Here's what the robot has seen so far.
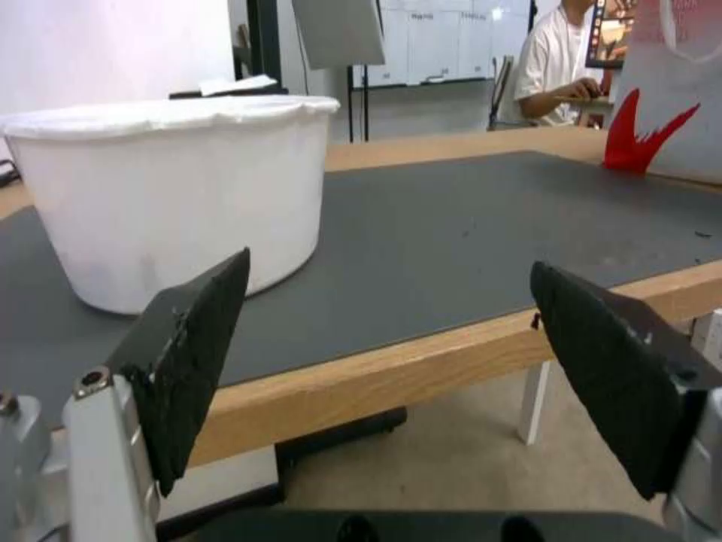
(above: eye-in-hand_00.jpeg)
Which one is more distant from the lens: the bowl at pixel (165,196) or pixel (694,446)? I'd go with the bowl at pixel (165,196).
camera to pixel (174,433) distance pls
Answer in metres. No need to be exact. I'd say 0.08 meters.
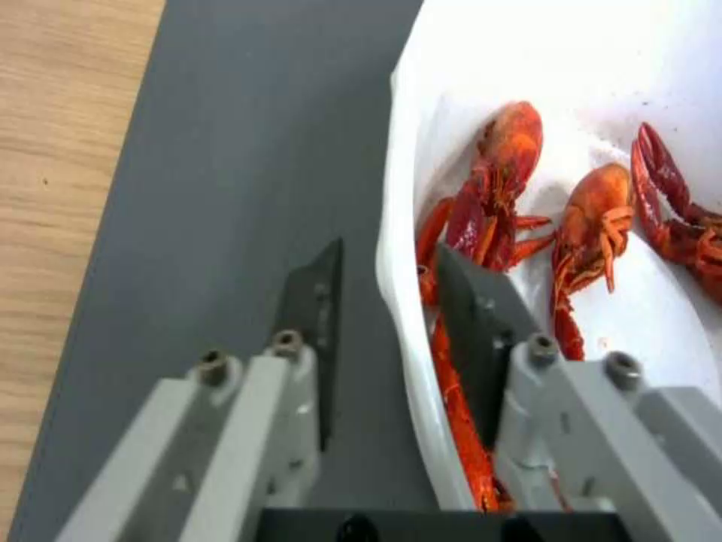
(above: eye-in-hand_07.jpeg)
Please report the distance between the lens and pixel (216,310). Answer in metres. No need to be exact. It's roughly 0.18 meters from the lens.
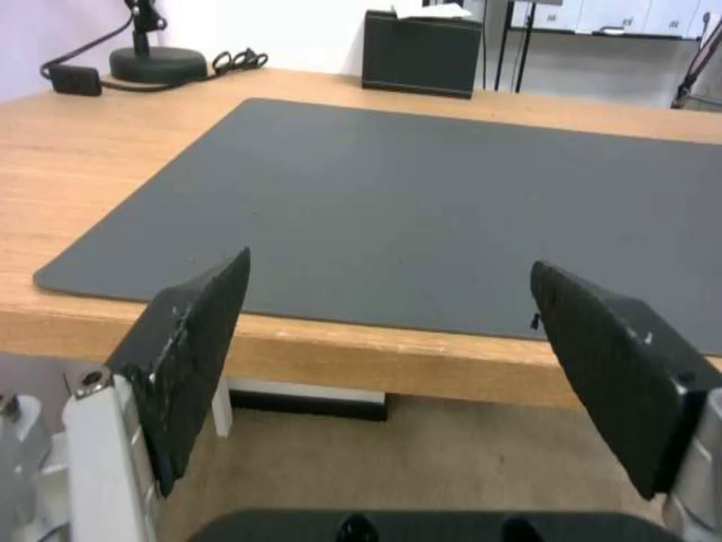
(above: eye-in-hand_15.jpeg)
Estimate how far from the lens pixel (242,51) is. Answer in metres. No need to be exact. It's 0.72 meters away.
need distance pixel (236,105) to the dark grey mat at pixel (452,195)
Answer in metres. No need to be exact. Approximately 0.36 meters.
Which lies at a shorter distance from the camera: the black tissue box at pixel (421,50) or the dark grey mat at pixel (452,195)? the dark grey mat
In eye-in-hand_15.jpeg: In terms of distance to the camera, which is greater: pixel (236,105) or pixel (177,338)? pixel (236,105)
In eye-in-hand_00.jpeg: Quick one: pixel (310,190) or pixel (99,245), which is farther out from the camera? My answer is pixel (310,190).
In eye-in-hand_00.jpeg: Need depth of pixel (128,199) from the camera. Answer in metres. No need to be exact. It's roughly 0.22 meters from the lens.
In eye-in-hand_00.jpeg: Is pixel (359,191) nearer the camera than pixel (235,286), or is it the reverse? Pixel (235,286) sits closer.
